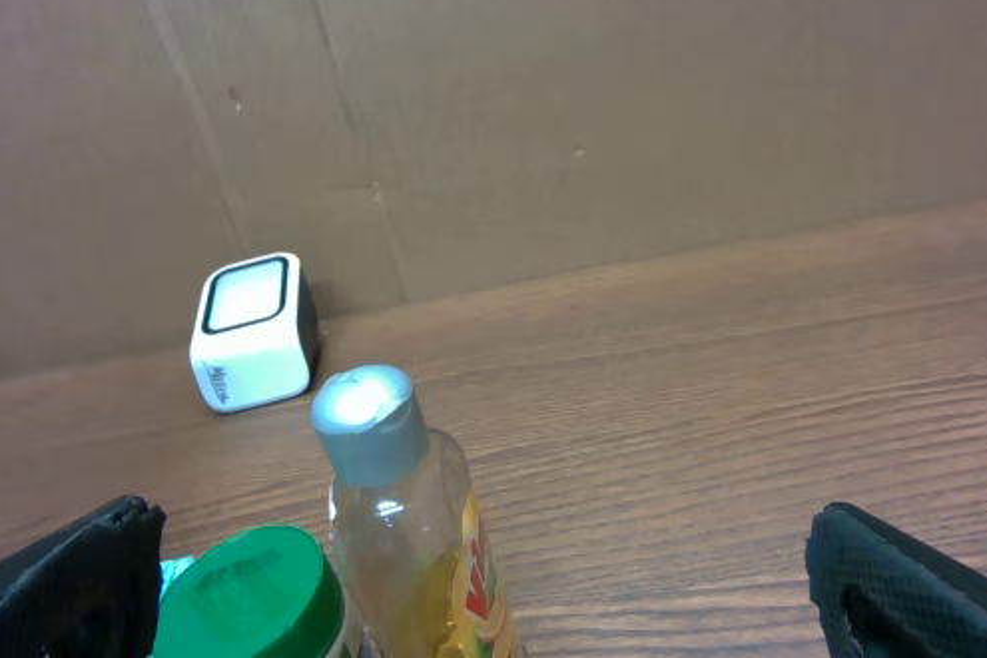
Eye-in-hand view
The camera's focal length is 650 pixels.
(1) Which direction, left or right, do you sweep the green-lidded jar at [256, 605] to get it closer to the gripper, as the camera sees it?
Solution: Right.
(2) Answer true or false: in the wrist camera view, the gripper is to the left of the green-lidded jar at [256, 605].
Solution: False.
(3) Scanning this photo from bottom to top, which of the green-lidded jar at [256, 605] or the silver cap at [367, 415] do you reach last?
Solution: The silver cap.
